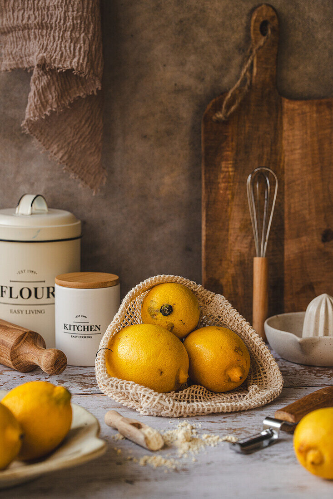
What is the distance between the mesh net bag at (194, 393) and the yellow lemon at (148, 358), measured point to point?
The mesh net bag at (194, 393) and the yellow lemon at (148, 358) are 2.8 in apart.
The yellow lemon at (148, 358) width?
For the yellow lemon at (148, 358), the width is 2.6 in.
Estimate, in the real 3D scene, the distance from the twine loop at (238, 83) to the wooden canister lid at (87, 280).
Measured point to point, the twine loop at (238, 83) and the wooden canister lid at (87, 280) are 13.8 in apart.
